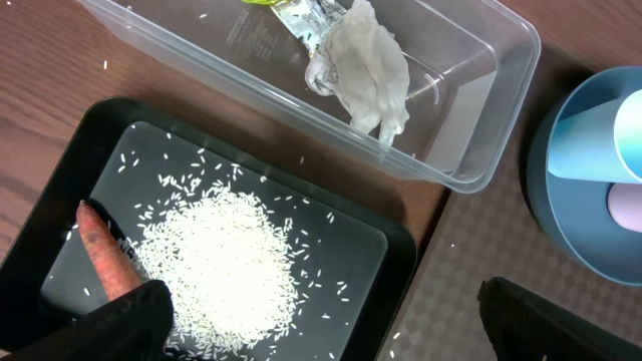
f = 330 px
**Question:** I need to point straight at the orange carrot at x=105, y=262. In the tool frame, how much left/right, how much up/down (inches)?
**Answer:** 6.4 inches left; 3.5 inches down

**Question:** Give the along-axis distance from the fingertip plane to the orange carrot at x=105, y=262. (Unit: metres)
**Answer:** Approx. 0.119 metres

